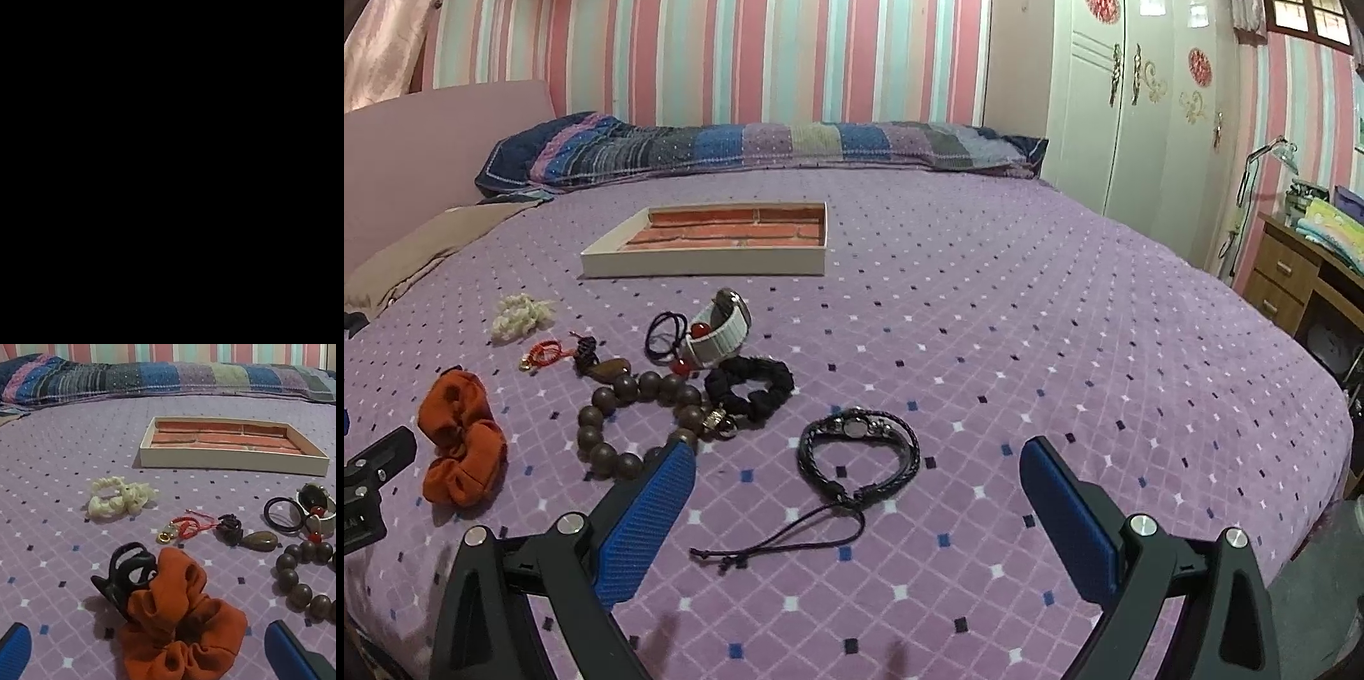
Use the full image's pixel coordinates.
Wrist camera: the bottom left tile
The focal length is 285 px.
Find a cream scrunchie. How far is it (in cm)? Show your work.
Pixel: (118, 500)
Edge pixels: (89, 500), (156, 492)
Apparent size = √((156 - 89)² + (500 - 492)²) = 67 px
Real size ≈ 8.0 cm
Depth = focal length · real size / apparent size = 285 · 8.0 / 67 = 34.0 cm
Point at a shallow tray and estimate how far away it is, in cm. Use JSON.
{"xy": [231, 462], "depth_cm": 43.2}
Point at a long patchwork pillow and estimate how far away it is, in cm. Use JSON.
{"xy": [164, 379], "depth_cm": 109.1}
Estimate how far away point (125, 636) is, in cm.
18.6
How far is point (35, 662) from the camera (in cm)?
18.6
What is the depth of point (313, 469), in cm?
41.3
